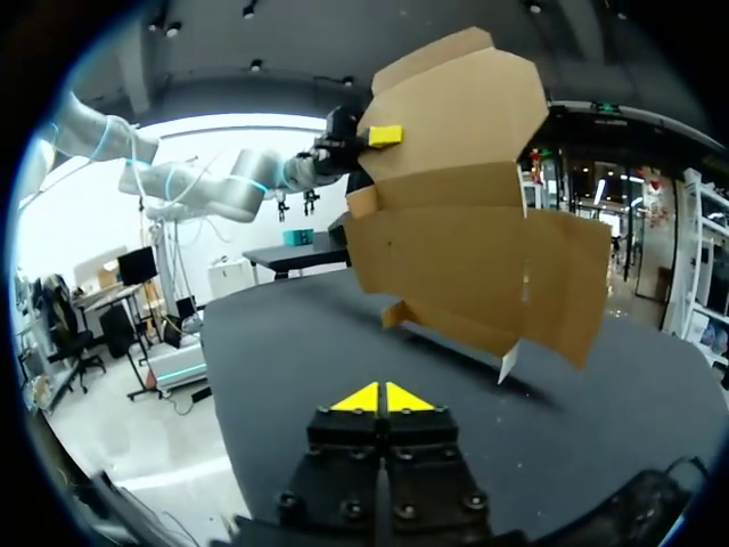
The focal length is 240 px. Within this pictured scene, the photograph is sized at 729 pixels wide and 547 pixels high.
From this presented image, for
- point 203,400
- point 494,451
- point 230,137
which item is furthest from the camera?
point 230,137

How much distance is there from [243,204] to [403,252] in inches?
13.71

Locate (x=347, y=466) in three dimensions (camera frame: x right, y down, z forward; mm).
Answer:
(-11, 55, 60)

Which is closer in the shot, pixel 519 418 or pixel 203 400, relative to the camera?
pixel 519 418

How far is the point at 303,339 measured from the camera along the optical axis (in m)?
0.372

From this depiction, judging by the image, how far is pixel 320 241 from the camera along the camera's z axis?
1.498m

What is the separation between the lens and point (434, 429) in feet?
0.230

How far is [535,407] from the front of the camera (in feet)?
0.635

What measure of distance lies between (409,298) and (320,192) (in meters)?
3.448

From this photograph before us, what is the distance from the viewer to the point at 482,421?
0.192 meters

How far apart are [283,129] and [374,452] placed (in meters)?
3.778

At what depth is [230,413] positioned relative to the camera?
7.77 inches

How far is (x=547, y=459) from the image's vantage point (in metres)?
0.129

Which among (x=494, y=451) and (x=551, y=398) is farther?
(x=551, y=398)

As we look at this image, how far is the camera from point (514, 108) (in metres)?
0.135

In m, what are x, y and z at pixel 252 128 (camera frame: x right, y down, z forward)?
(-1.767, -2.251, 2.321)

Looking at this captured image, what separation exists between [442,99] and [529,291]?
0.699 feet
